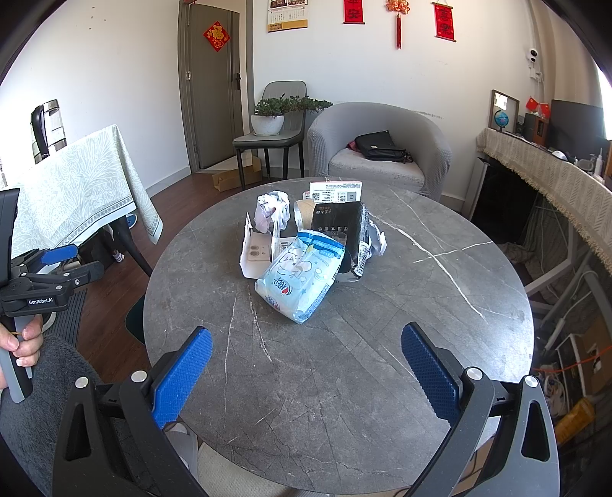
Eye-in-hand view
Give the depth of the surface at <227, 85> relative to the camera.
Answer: About 207.4 cm
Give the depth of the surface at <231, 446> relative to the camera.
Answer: About 11.0 cm
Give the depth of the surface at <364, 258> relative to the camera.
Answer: About 20.9 cm
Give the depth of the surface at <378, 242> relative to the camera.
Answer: About 23.0 cm
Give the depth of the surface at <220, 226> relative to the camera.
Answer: About 31.8 cm
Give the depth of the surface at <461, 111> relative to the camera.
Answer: About 108.7 cm
